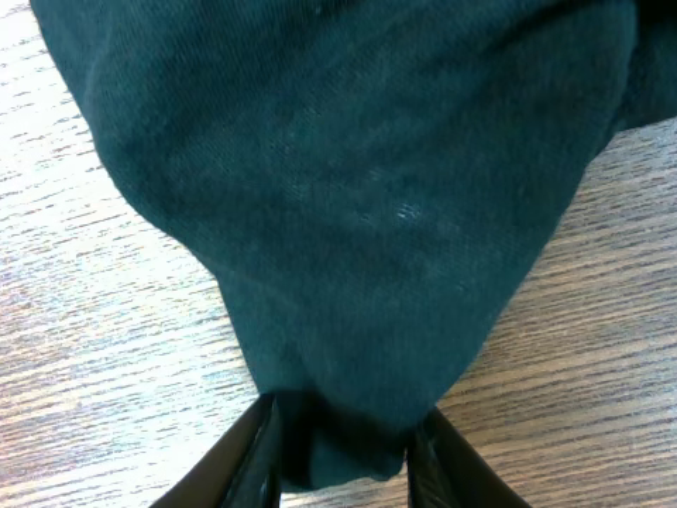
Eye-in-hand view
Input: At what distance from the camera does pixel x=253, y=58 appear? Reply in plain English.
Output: The depth is 7.0 cm.
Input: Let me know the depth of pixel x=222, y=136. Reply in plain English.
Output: Estimated at 7.3 cm.
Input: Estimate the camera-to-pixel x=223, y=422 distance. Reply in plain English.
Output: Approximately 10.2 cm.
